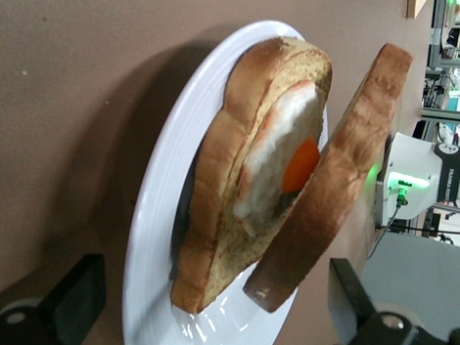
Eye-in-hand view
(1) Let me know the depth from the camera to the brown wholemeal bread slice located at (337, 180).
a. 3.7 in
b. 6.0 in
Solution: b.
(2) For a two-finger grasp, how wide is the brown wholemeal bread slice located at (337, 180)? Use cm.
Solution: 1.9 cm
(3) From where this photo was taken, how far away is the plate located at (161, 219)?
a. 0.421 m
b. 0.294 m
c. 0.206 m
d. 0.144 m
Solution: d.
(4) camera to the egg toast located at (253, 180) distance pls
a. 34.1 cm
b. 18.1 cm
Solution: b.
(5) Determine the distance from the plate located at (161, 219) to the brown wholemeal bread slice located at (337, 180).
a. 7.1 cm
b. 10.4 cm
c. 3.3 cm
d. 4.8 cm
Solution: a.
